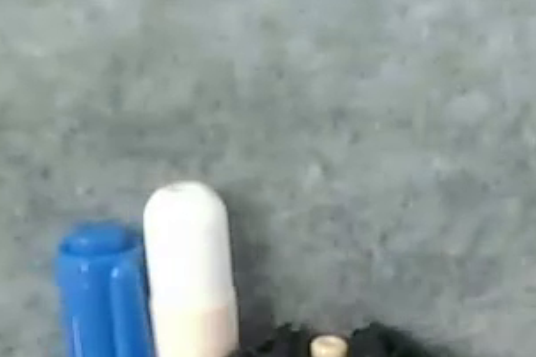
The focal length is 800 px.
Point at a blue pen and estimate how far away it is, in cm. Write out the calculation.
Location: (98, 267)
Endpoints: (68, 348), (151, 339)
Size in pixels = sqrt((151 - 68)^2 + (348 - 339)^2) = 83 px
Actual size: about 1.1 cm
Depth = focal length * actual size / size in pixels = 800 * 1.1 / 83 = 10.6 cm
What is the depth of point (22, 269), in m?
0.119
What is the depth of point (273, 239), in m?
0.113
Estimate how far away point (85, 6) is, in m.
0.105
